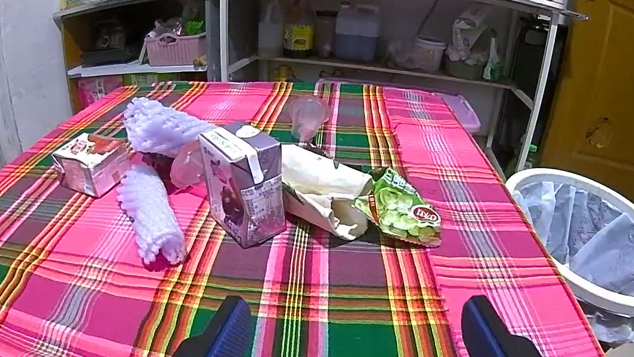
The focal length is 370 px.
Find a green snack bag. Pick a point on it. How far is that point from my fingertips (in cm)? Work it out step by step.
Where the fingertips would meet: pixel (358, 299), depth ≈ 13.1 cm
Green snack bag: pixel (402, 207), depth ≈ 25.7 cm
Forward = object depth − fingertip depth = 25.7 − 13.1 = 12.6 cm
Right of the fingertips ≈ 3.1 cm
Down from the fingertips ≈ -3.2 cm
Straight-line distance = √(forward² + right² + down²) = √(12.6² + 3.1² + (-3.2)²) = 13.4 cm
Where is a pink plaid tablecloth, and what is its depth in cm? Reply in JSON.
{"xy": [340, 324], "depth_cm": 19.8}
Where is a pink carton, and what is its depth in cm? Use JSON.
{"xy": [91, 163], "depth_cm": 26.8}
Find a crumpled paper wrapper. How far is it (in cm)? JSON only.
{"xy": [328, 192], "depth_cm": 25.3}
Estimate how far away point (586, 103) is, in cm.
111.9
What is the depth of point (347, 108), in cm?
49.9
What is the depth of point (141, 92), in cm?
53.1
